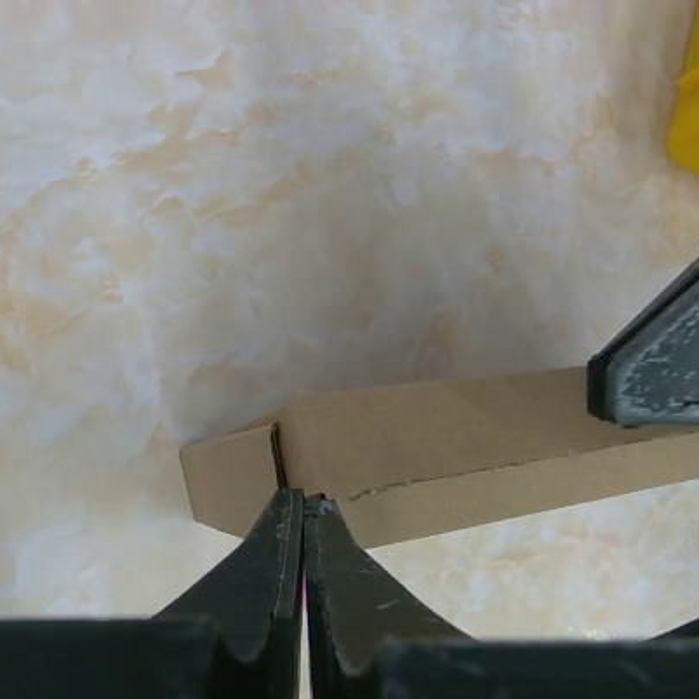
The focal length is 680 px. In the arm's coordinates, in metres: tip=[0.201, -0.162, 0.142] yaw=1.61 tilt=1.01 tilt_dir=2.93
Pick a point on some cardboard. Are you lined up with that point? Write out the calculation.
Cardboard: pixel (423, 459)
Where the gripper would land if lowered straight down: (220, 498)
Error right in the image ≈ 0.025 m
Error up in the image ≈ 0.010 m
Image right, in the arm's axes = (cos(yaw), sin(yaw)) = (cos(1.61), sin(1.61)) = (-0.039, 0.999)
Image up, in the arm's axes = (-sin(yaw), cos(yaw)) = (-0.999, -0.039)
Move = error right * image right + error up * image up = 0.025 * (-0.039, 0.999) + 0.010 * (-0.999, -0.039) = (-0.011, 0.025) m
New position = tip + move = (0.201, -0.162) + (-0.011, 0.025) = (0.190, -0.137) m
Distance to move = sqrt((-0.011)^2 + 0.025^2) = 0.027 m
Lined up (within 0.02 m)? 0.027 >= 0.02, so no
